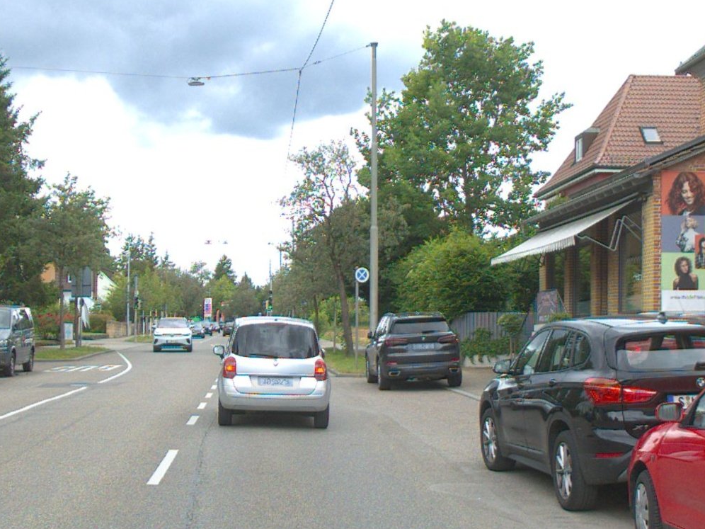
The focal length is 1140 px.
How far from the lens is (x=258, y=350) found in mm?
15991

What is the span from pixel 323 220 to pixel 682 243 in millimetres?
18188

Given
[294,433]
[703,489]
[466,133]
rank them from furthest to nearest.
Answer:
1. [466,133]
2. [294,433]
3. [703,489]

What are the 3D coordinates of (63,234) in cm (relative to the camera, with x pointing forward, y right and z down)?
(4791, -1221, -122)

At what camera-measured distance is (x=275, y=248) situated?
54.9 m

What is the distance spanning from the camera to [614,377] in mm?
9417

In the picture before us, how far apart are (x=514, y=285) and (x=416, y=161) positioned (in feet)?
27.5

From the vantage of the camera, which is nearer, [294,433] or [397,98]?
[294,433]

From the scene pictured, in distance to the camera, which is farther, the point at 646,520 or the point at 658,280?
the point at 658,280

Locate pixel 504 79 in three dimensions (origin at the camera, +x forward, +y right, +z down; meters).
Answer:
(47.96, 6.24, -7.26)

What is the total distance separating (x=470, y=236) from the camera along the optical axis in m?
45.7

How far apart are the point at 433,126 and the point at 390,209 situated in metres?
3.75

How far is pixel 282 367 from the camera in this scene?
15.9 m

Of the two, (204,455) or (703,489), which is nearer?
(703,489)

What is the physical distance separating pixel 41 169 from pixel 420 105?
19627mm

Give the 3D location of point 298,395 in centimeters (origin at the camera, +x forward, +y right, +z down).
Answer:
(1586, -76, 174)

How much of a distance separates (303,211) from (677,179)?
17.3 metres

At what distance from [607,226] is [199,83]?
51.7ft

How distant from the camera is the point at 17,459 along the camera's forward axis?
481 inches

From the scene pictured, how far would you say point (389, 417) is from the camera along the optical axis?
18574 mm

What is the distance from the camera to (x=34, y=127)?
56760 mm

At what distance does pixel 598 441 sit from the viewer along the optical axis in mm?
9341

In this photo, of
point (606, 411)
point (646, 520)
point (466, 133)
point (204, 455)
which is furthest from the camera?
point (466, 133)
